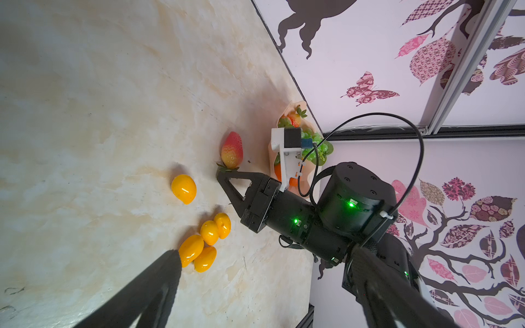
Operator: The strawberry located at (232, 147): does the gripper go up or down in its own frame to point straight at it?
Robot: Down.
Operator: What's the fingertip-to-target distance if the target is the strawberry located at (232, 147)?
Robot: ~8.6 in.
